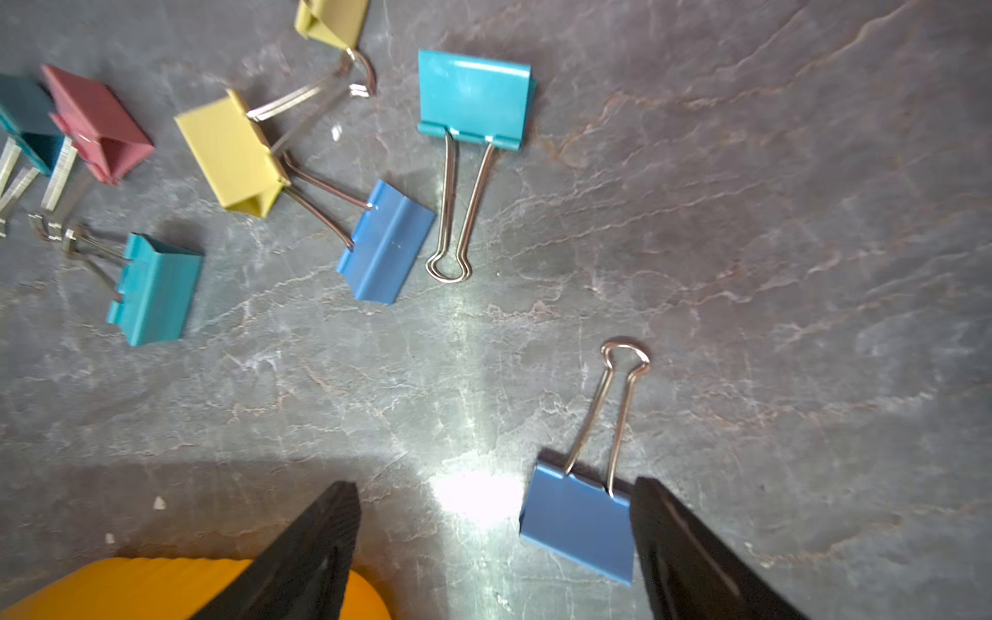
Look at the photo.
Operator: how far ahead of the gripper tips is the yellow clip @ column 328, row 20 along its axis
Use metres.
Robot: Approximately 0.140 metres.
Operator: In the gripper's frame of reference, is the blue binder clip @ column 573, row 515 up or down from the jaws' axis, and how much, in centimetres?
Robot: The up/down move of the end effector in its own frame that lines it up with the blue binder clip @ column 573, row 515 is 6.9 centimetres down.
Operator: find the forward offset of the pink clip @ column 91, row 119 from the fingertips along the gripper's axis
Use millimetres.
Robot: Approx. 144 millimetres.
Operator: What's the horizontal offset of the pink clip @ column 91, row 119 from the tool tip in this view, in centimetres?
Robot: Something like 21.6 centimetres left.
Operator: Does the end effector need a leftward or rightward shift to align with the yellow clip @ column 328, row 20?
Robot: Left, no doubt.
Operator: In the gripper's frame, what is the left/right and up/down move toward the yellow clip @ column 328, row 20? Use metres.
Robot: To center the yellow clip @ column 328, row 20 on the tool axis, the gripper moves 0.078 metres left and 0.127 metres up.
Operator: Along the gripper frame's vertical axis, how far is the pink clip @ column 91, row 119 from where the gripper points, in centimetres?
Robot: The up/down offset of the pink clip @ column 91, row 119 from the tool axis, in gripper coordinates, is 8.8 centimetres up.
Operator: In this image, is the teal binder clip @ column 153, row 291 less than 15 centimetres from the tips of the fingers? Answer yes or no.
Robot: no
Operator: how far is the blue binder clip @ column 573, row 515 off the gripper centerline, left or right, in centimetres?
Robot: For the blue binder clip @ column 573, row 515: 3.9 centimetres right.
